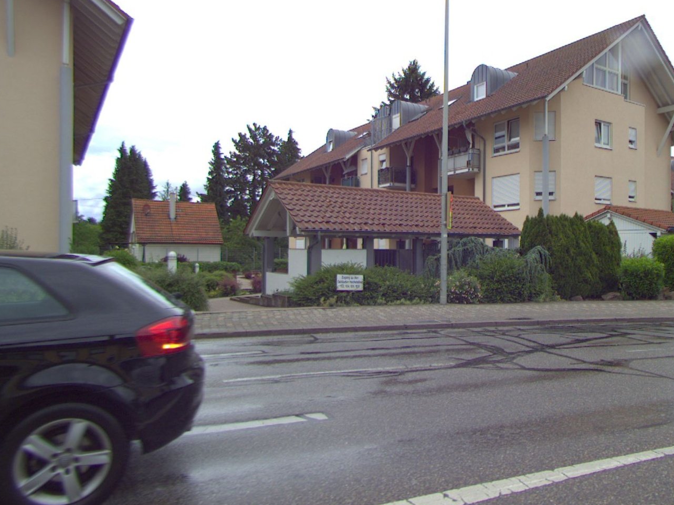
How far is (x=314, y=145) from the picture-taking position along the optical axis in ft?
173

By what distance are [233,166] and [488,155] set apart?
55981 millimetres

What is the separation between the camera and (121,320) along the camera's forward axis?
433cm

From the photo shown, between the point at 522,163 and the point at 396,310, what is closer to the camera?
the point at 396,310

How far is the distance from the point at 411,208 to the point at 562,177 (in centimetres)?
1112

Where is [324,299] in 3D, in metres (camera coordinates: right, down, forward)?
(-0.28, 1.11, 12.99)

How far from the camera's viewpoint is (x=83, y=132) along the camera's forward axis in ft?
108

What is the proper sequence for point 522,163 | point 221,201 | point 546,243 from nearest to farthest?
point 546,243
point 522,163
point 221,201

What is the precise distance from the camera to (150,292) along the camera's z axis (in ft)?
12.3

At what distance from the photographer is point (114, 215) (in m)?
68.7

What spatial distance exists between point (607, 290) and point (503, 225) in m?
4.23

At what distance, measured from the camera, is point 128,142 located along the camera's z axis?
2794 inches

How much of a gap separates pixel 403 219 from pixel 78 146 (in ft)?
97.1

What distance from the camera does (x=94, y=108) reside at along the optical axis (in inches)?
1050

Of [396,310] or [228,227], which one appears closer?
[396,310]

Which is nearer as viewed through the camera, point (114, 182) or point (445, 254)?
point (445, 254)

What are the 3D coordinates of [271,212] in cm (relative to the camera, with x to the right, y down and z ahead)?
(-212, -130, 1755)

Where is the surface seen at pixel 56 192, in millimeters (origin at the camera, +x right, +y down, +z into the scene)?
(-8261, -1728, 16490)

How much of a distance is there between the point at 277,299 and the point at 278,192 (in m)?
3.15

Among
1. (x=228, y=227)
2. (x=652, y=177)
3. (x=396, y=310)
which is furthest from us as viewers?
(x=228, y=227)

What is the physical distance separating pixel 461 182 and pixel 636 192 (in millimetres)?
9695

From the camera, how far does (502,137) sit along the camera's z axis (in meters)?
25.5

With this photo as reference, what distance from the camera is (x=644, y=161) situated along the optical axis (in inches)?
1104
